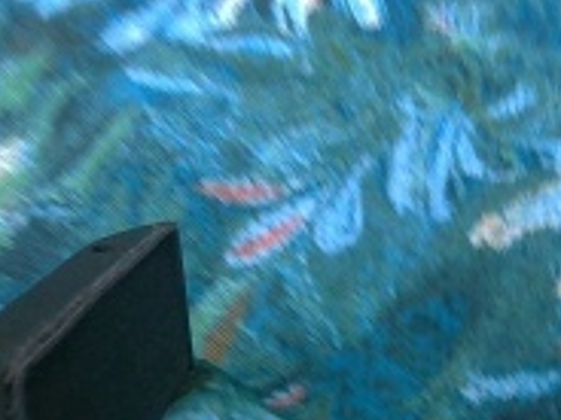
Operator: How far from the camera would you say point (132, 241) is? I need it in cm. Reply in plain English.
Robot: From the viewpoint of this photo, point (132, 241) is 8.7 cm away.
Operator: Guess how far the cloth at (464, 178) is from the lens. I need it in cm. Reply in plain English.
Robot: The cloth at (464, 178) has a depth from the camera of 12.3 cm.
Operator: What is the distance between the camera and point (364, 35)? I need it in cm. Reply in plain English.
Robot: In camera coordinates, point (364, 35) has a depth of 14.2 cm.
